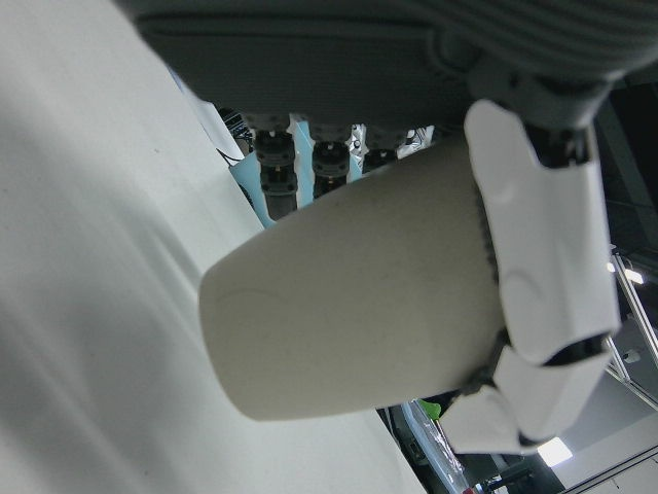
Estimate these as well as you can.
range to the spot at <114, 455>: 5.5 in.
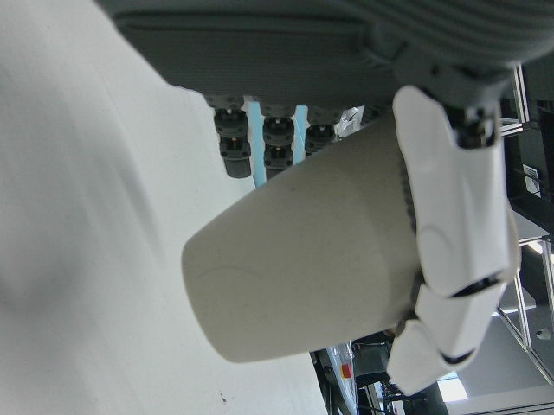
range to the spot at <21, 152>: 7.5 in.
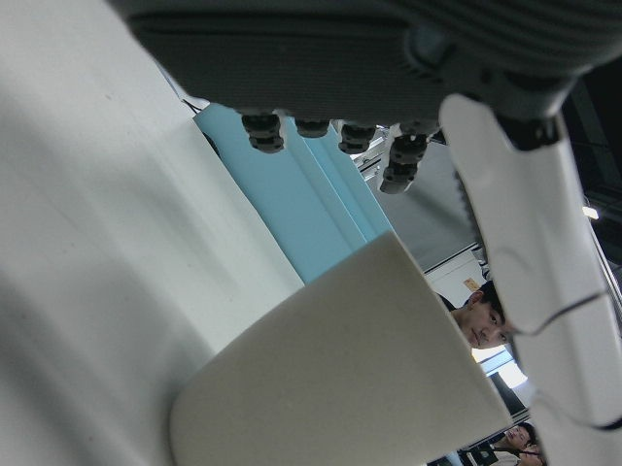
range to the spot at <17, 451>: 4.2 in.
